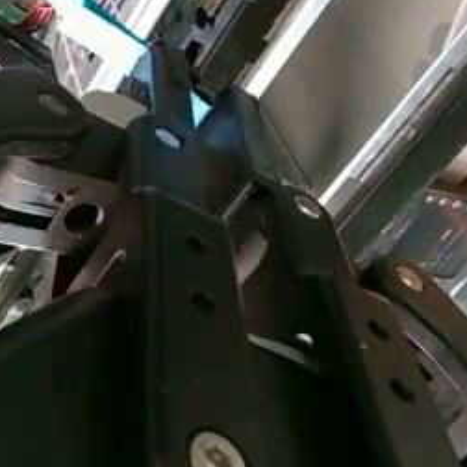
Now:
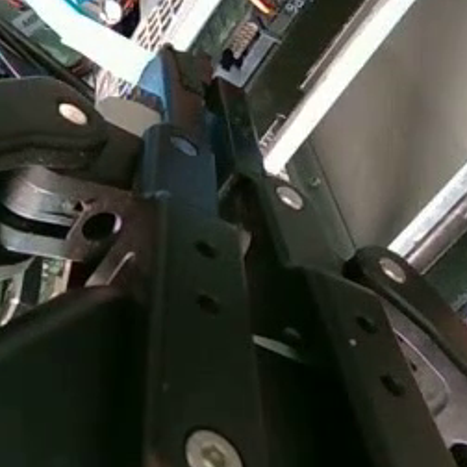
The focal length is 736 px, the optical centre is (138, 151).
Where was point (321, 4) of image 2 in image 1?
out of view
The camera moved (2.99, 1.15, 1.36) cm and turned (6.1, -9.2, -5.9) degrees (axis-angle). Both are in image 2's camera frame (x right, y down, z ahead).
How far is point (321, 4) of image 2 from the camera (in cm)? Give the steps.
Same point in image 1: out of view, so can't triangulate
Estimated depth ≈ 17.6 cm
